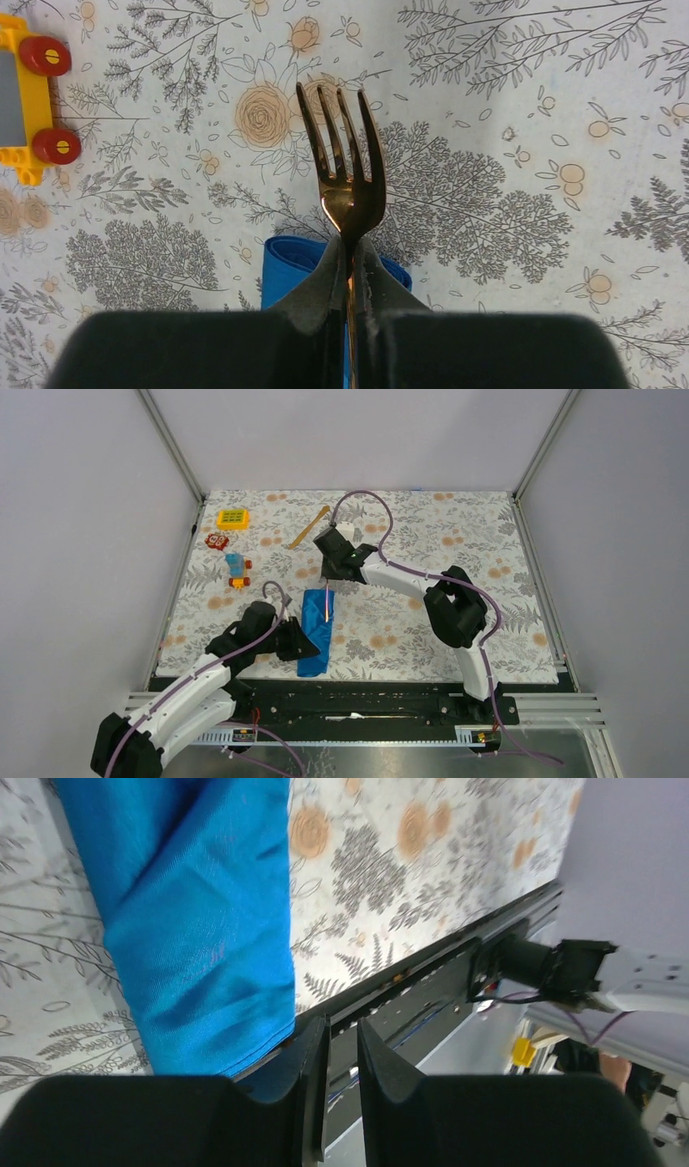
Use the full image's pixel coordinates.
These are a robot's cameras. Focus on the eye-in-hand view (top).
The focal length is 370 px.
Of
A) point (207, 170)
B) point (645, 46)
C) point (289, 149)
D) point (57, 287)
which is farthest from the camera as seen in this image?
point (57, 287)

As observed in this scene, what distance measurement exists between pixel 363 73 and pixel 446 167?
0.234ft

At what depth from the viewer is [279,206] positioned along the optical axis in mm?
243

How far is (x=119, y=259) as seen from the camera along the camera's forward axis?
30.0cm

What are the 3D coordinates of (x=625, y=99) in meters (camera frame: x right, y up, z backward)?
(0.133, 0.045, -0.172)

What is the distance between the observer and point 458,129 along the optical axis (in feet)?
0.65

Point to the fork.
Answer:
[346, 176]

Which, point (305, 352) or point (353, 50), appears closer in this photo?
point (305, 352)

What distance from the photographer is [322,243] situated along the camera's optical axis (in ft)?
0.76

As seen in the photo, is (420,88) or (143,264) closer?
(420,88)

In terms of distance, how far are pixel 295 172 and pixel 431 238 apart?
9.3 cm

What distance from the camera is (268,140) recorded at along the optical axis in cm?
23.7

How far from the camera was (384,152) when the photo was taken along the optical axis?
21.4 cm

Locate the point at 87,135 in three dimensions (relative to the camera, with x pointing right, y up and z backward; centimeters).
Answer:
(-19.6, 4.5, -28.8)

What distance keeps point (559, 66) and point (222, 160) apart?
20.4 centimetres

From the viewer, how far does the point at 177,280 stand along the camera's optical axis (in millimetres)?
283

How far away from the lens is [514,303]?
203 mm
